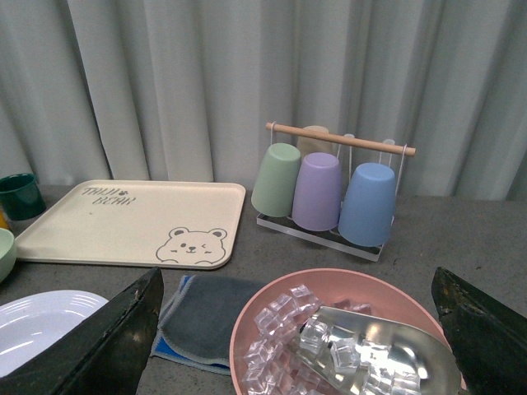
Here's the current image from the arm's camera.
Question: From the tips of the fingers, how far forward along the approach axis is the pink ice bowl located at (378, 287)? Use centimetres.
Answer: I'd say 18.5 centimetres.

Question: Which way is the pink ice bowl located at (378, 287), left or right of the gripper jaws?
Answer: Right.

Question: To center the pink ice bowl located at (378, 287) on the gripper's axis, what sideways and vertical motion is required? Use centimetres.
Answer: Move 11.6 centimetres to the right and 18.9 centimetres down.

